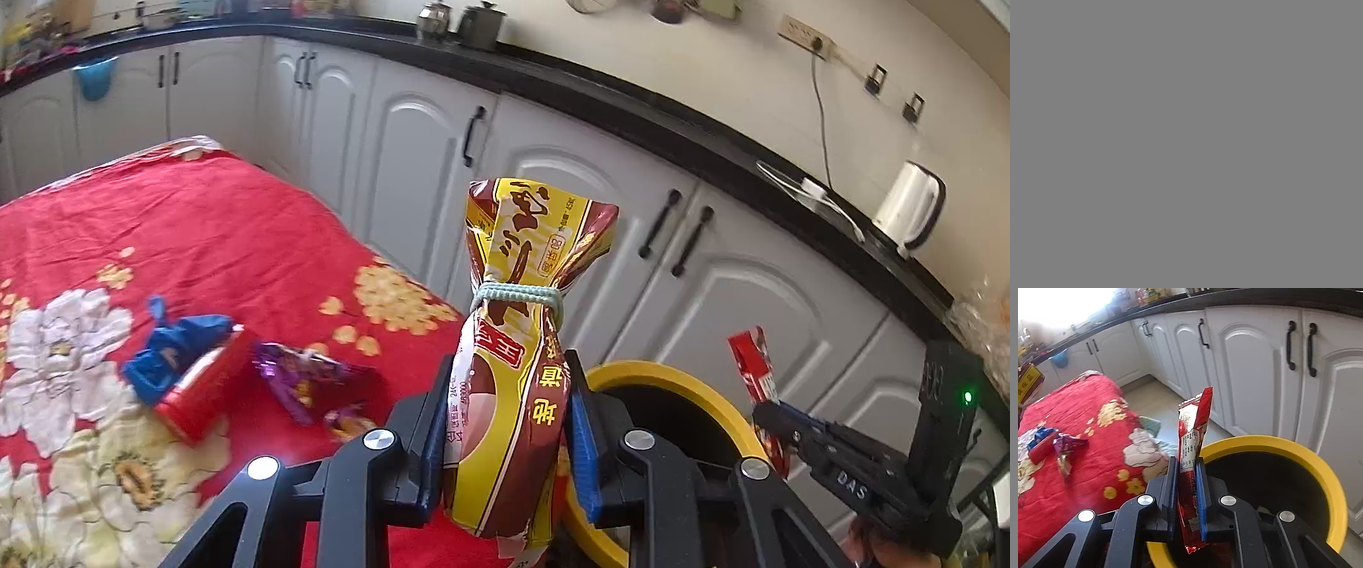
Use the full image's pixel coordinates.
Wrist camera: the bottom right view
<question>Depth of the thin red wrapper located at (1193, 436) from the viewer? Answer in a sentence.</question>
<answer>In camera coordinates, the thin red wrapper located at (1193, 436) has a depth of 124 millimetres.</answer>
<question>Distance of pixel (1131, 291) from camera < 4300 millimetres? Reply YES or NO.</question>
<answer>YES</answer>
<question>Quick one: depth of pixel (1329, 531)? Answer in a sentence.</question>
<answer>Looking through the camera, pixel (1329, 531) is about 166 millimetres away.</answer>
